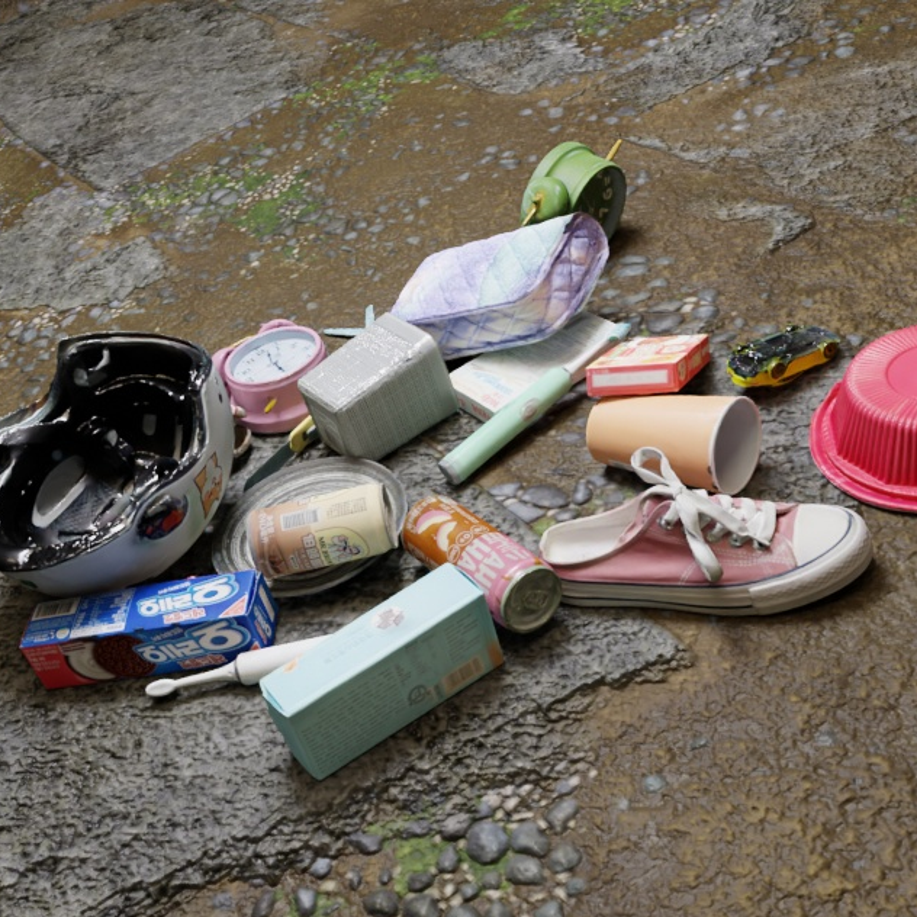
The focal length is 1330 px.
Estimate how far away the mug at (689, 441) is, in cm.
107.9
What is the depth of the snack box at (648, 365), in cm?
114.3
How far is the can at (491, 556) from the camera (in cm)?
103.9
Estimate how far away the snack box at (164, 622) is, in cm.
110.2
